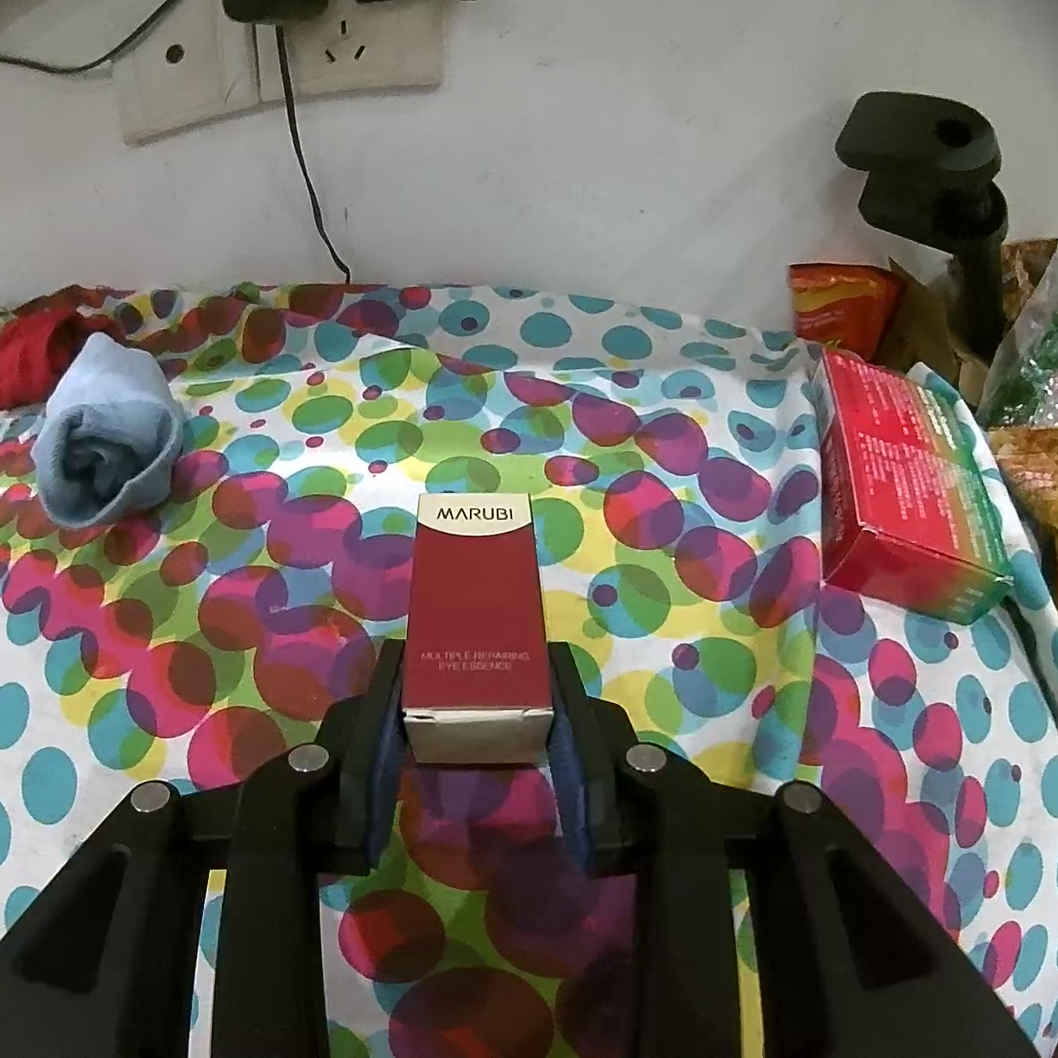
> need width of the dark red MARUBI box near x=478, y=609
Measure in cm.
Maybe 2.8 cm.
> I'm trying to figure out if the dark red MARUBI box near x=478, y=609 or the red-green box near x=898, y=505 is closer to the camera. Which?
The dark red MARUBI box sits closer.
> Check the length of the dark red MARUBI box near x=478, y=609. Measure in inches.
My estimate is 2.5 in.
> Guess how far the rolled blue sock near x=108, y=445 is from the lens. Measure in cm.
Around 14.4 cm.
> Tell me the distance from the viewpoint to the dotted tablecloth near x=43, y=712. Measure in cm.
The camera is 11.7 cm from the dotted tablecloth near x=43, y=712.
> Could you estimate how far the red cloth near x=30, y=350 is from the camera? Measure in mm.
Looks like 192 mm.
